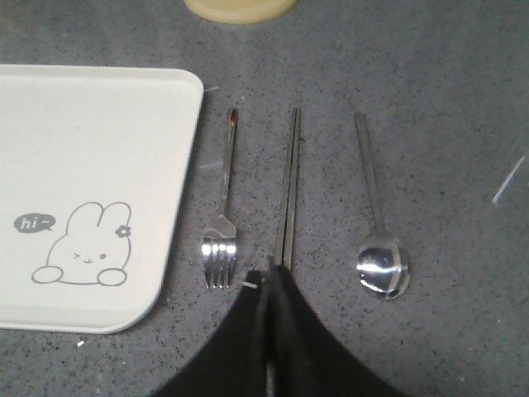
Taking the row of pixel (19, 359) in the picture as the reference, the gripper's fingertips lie above it.
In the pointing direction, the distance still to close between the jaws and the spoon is 156 mm.
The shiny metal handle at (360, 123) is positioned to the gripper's right.
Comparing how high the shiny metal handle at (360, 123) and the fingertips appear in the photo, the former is higher.
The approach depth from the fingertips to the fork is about 172 mm.
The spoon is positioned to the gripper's right.
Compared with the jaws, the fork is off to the left.
